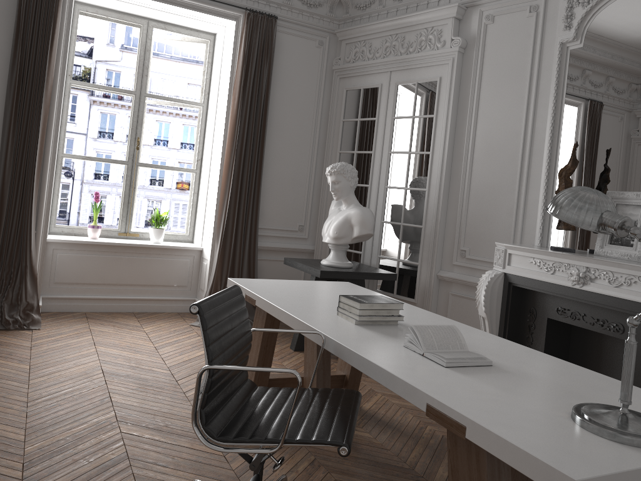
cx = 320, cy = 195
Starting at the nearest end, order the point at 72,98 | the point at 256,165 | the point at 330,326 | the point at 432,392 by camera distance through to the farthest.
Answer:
the point at 432,392
the point at 330,326
the point at 256,165
the point at 72,98

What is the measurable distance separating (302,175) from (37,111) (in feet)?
8.49

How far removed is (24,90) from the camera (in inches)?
183

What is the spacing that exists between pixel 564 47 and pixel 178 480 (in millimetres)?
3769

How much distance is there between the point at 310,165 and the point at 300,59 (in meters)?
1.13

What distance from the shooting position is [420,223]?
4967mm

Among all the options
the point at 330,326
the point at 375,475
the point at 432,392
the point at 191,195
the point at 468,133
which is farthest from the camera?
the point at 191,195

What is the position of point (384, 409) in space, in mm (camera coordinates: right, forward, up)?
(419, 3611, -1394)

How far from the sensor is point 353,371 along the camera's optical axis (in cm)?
351

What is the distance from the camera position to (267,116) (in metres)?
5.68

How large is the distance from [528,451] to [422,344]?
2.69ft

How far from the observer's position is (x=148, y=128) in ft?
28.3

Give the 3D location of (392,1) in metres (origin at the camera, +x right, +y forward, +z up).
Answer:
(0.71, 5.50, 1.93)

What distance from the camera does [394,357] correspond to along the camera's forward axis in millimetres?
2092

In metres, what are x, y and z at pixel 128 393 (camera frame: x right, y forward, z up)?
(-1.18, 3.41, -1.22)

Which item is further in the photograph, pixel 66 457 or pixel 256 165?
pixel 256 165

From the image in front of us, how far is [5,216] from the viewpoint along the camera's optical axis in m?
4.62

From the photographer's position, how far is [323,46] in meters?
5.99

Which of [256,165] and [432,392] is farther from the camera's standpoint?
[256,165]

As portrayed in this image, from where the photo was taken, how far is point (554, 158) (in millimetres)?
4083

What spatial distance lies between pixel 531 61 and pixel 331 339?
3120 mm

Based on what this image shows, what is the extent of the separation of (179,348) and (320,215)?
2.11 metres

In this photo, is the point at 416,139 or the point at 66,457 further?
the point at 416,139
